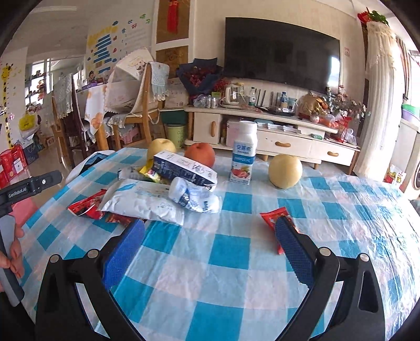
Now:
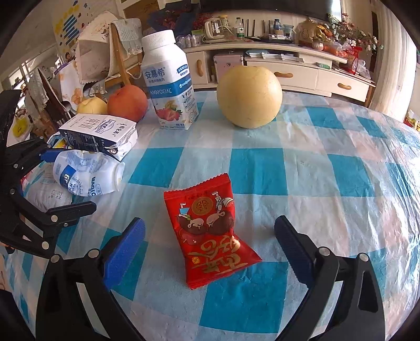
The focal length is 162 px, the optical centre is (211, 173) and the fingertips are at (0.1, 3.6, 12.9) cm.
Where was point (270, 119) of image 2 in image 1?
[294, 184]
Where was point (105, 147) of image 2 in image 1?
[204, 184]
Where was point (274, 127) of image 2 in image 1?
[294, 189]
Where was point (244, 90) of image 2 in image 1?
[287, 168]
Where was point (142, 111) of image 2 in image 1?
[211, 165]
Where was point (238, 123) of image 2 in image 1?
[278, 185]
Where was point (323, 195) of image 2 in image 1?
[321, 218]
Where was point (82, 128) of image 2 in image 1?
[181, 164]
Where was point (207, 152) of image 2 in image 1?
[266, 199]
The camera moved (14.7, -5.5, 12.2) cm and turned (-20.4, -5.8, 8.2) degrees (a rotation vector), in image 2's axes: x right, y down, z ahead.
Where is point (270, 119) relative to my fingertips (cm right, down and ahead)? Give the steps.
In image 1: (294, 184)
Lens distortion: too large to triangulate
Depth ≈ 17.5 cm
Right of the camera ≈ 7.0 cm
Down from the camera ≈ -6.4 cm
Offset = (right, down, depth) − fingertips = (7.0, -6.4, 17.5) − (0.1, 3.6, 12.9) = (6.9, -10.0, 4.6) cm
Would closing now pinch that exact spot? no
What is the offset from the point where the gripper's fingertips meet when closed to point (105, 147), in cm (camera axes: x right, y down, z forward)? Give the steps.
In image 1: (204, 184)
Lens distortion: too large to triangulate
Depth ≈ 17.4 cm
Right of the camera ≈ -13.5 cm
Down from the camera ≈ -3.3 cm
Offset = (right, down, depth) − fingertips = (-13.5, -3.3, 17.4) − (0.1, 3.6, 12.9) = (-13.6, -6.9, 4.5) cm
Would closing now pinch that exact spot? no
